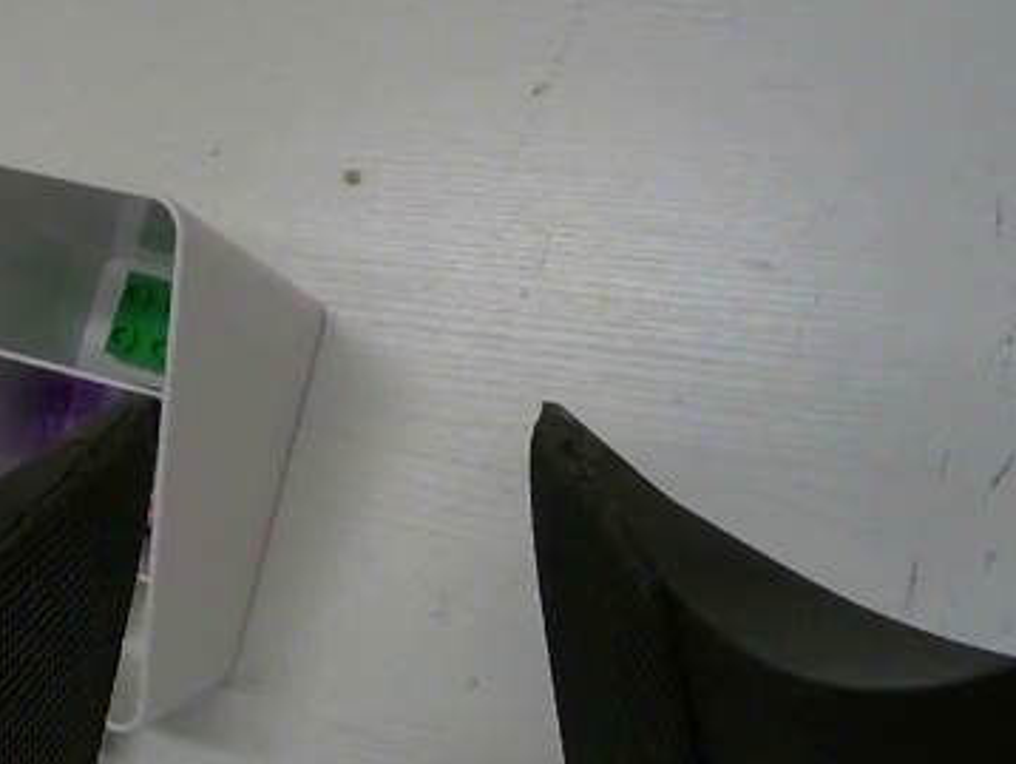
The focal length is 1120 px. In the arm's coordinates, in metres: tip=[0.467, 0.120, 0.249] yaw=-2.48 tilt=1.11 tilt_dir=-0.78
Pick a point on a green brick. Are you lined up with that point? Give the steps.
Green brick: at (140, 319)
Spot straight below the gripper: (539, 497)
Gap right in the picture ≈ -0.141 m
Gap up in the picture ≈ 0.063 m
Picture right, in the arm's axes = (cos(yaw), sin(yaw)) = (cos(-2.48), sin(-2.48)) = (-0.789, -0.614)
Picture up, in the arm's axes = (-sin(yaw), cos(yaw)) = (0.614, -0.789)
Move = gap right × picture right + gap up × picture up = -0.141 × (-0.789, -0.614) + 0.063 × (0.614, -0.789) = (0.150, 0.037) m
Goal = tip + move = (0.467, 0.120) + (0.150, 0.037) = (0.617, 0.157) m
Length of the move = √(0.150² + 0.037²) = 0.154 m
Lined up (within 0.02 m)? 0.154 ≥ 0.02, so no
